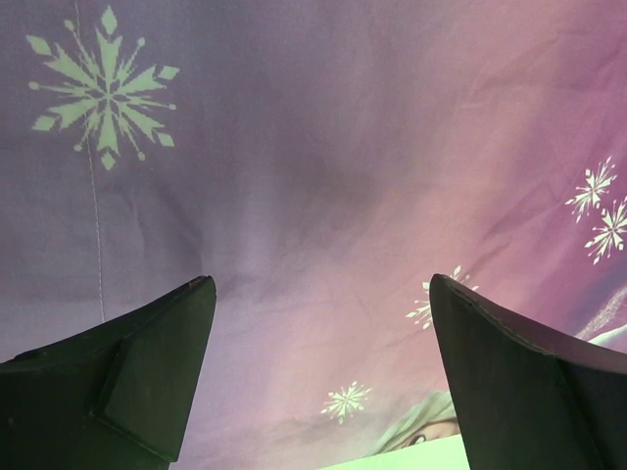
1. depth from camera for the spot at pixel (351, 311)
201 millimetres.
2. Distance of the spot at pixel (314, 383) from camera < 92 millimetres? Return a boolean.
False
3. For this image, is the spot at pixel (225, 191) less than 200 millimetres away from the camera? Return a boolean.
True
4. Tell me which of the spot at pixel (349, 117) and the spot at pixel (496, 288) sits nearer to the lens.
The spot at pixel (349, 117).
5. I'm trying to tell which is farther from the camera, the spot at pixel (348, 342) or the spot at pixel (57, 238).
The spot at pixel (348, 342).
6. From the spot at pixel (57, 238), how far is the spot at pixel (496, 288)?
221 millimetres.
